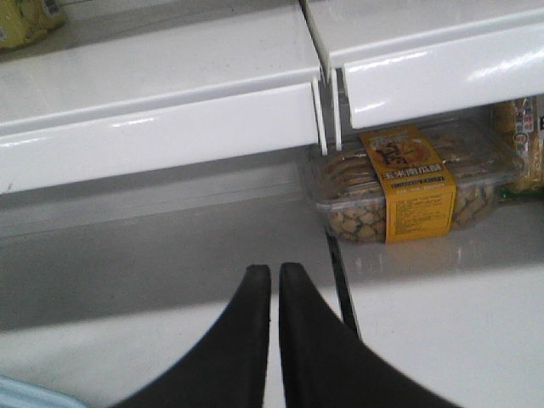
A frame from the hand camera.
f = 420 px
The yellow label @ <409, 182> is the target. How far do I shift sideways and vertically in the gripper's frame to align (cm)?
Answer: right by 15.3, then down by 8.4
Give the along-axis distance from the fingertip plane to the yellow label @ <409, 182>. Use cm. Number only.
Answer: 32.8
